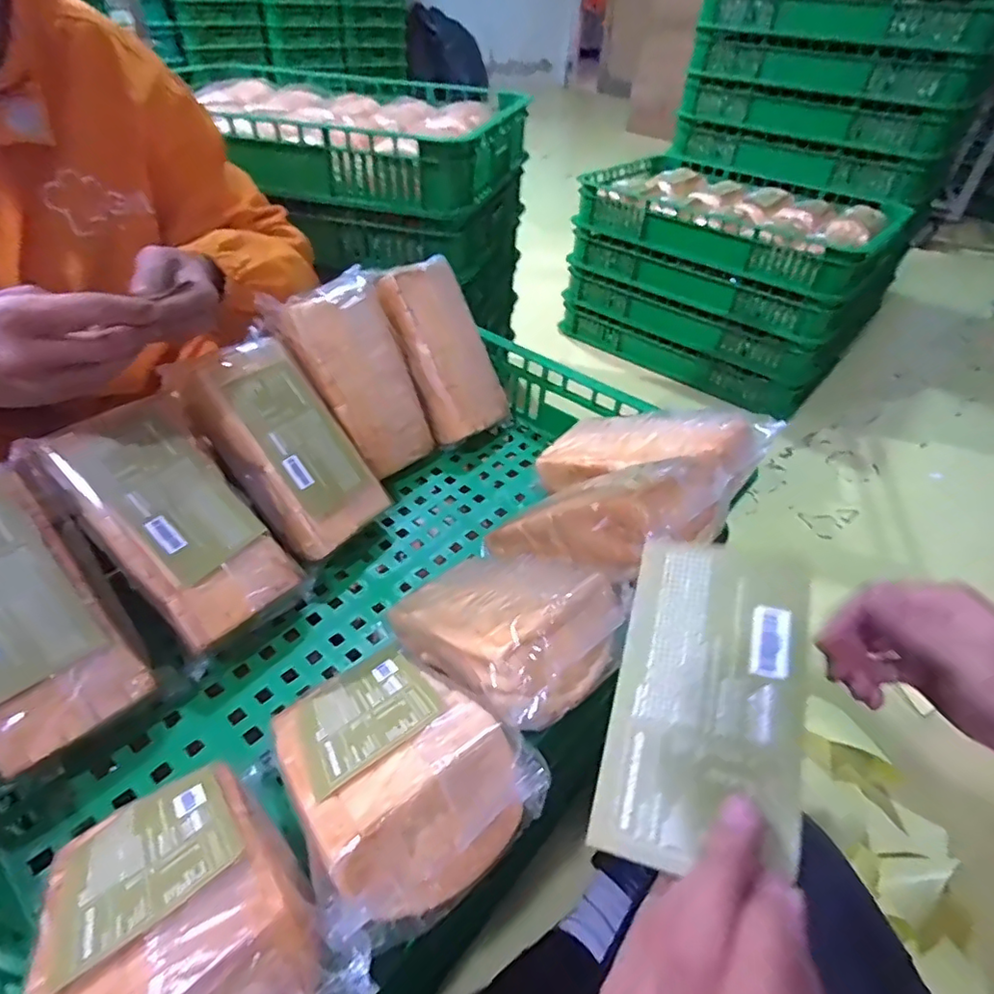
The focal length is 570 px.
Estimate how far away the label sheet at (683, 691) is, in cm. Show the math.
Endpoints: (744, 554), (681, 876)
Real span ≈ 13.2 cm
Span in pixels = sqrt((744 - 681)^2 + (876 - 554)^2) = 328 px
Distance = focal length * real span / span in pixels = 570 * 13.2 / 328 = 22.9 cm
